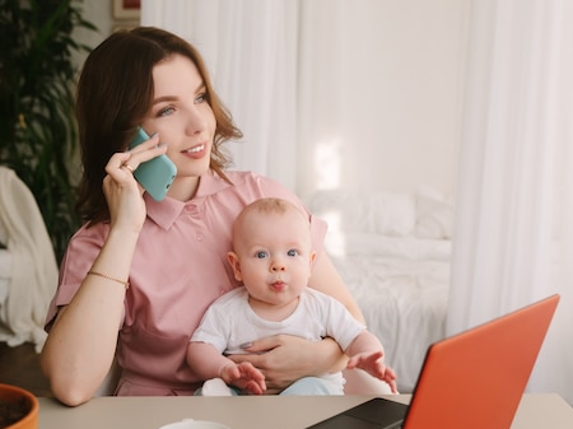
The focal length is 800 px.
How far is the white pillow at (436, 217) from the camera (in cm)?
431.2
